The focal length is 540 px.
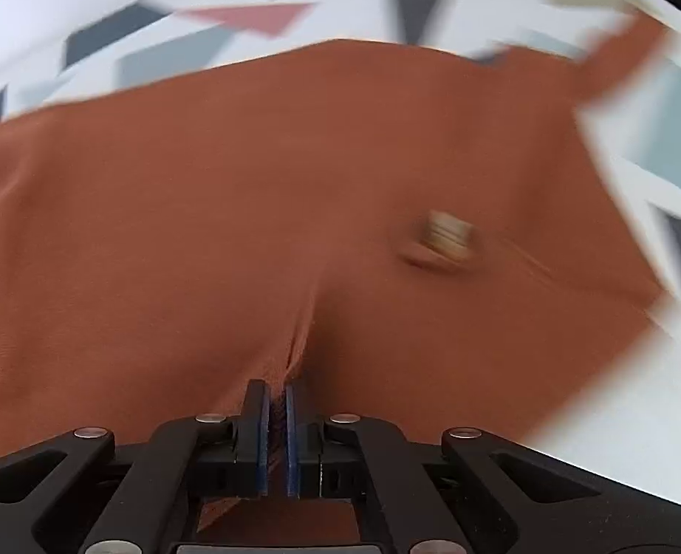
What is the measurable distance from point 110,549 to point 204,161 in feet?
0.850

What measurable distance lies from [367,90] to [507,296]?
0.515ft

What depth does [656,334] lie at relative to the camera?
0.205 metres

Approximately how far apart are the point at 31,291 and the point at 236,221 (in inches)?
4.63

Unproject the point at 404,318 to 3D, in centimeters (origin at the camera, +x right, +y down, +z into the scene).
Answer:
(2.3, 1.5, 20.0)

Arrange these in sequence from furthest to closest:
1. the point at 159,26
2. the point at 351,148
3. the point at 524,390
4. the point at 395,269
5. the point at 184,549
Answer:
1. the point at 159,26
2. the point at 351,148
3. the point at 395,269
4. the point at 524,390
5. the point at 184,549

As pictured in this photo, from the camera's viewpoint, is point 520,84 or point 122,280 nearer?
point 122,280

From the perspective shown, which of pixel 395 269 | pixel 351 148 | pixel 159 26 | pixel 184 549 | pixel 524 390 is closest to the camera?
pixel 184 549

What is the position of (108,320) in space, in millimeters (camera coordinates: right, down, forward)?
(-107, 21, 241)

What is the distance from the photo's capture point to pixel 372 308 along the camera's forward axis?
0.202 m

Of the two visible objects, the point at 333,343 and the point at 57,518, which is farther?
the point at 333,343

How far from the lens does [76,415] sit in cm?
19.7

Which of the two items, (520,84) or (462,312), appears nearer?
(462,312)

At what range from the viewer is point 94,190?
0.295 meters

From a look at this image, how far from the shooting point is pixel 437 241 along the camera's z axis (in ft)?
0.780

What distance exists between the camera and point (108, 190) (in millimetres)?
293

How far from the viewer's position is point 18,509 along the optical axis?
0.059 metres

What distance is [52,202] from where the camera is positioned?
0.966ft

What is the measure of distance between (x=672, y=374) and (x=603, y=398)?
3.4 centimetres

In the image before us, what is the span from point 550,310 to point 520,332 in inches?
0.74

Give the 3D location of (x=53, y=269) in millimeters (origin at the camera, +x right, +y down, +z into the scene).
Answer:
(-151, -3, 267)

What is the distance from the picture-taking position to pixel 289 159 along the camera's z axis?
28.1 cm

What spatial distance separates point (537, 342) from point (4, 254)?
0.909 ft
